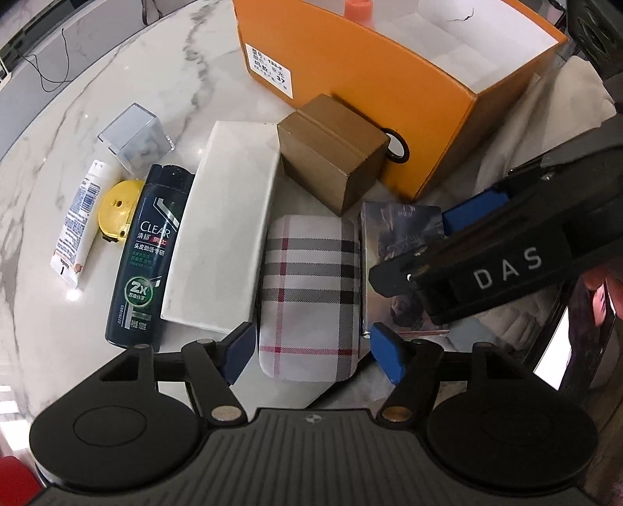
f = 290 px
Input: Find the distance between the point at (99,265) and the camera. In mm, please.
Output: 201 mm
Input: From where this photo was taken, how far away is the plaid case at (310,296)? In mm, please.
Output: 172 mm
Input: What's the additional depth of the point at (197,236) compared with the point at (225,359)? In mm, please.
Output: 73 mm
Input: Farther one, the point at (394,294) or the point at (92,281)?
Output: The point at (92,281)
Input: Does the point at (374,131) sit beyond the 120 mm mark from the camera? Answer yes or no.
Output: Yes
